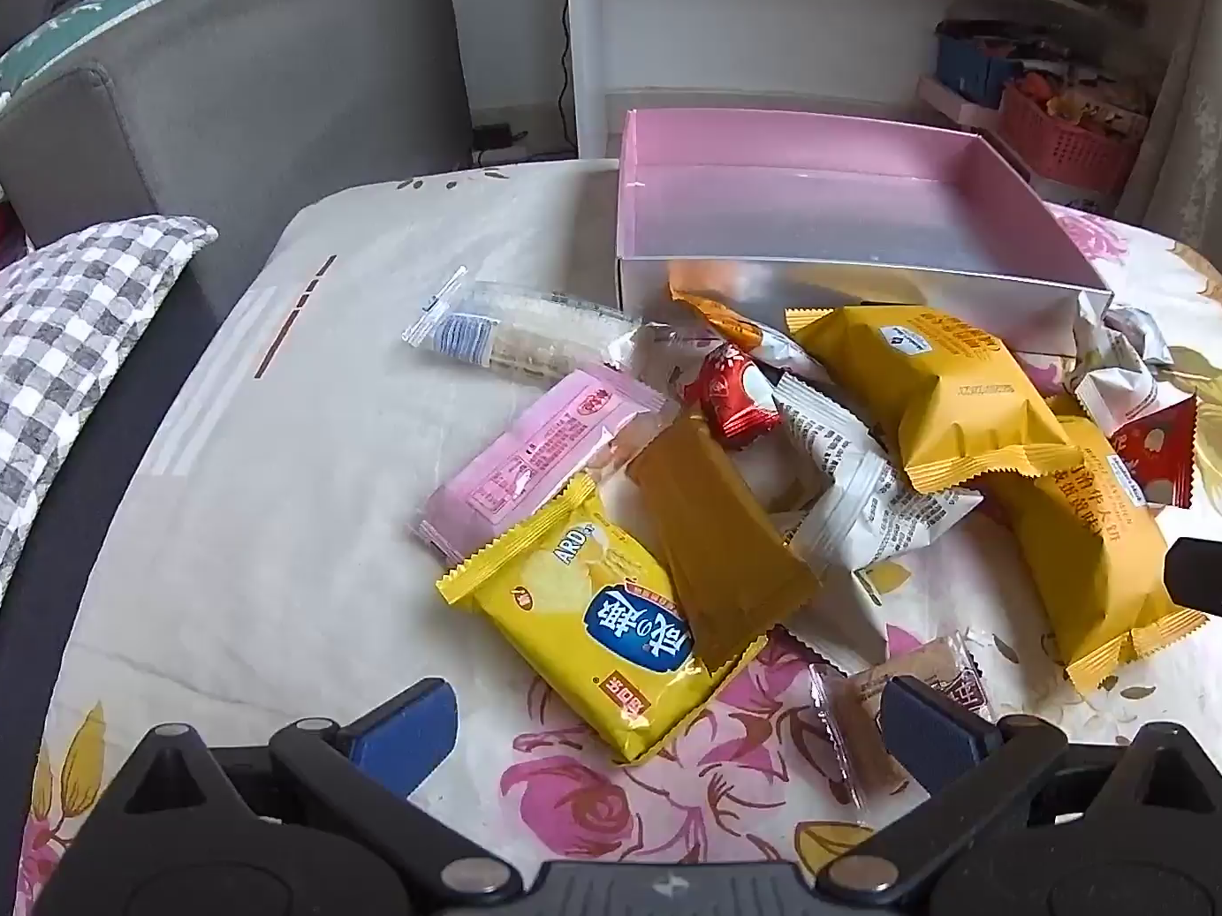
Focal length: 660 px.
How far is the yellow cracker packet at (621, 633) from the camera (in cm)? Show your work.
Real size: about 8.5 cm
Endpoints: (509, 530), (700, 707)
Size in the image = sqrt((700 - 509)^2 + (707 - 530)^2) = 260 px
Depth = focal length * real size / size in the image = 660 * 8.5 / 260 = 21.6 cm
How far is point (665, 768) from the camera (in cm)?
19.4
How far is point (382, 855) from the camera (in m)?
0.063
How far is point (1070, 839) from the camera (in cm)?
5.7
